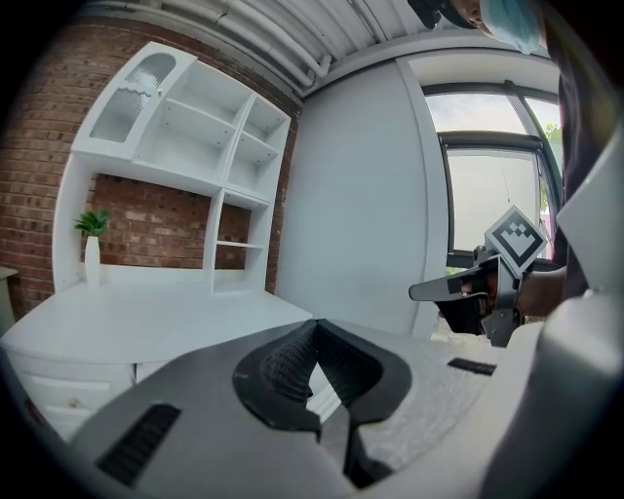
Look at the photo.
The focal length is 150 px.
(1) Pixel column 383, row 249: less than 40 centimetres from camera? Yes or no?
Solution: no
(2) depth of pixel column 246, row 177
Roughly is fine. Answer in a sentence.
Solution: From the viewpoint of this photo, pixel column 246, row 177 is 91 centimetres away.
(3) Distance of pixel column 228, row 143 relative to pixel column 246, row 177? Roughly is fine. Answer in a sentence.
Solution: As the crow flies, pixel column 246, row 177 to pixel column 228, row 143 is 30 centimetres.
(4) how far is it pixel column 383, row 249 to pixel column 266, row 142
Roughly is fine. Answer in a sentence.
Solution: Taking depth into account, pixel column 383, row 249 and pixel column 266, row 142 are 110 centimetres apart.
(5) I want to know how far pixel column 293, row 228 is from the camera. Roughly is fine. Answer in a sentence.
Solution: By my estimate, pixel column 293, row 228 is 117 centimetres from the camera.
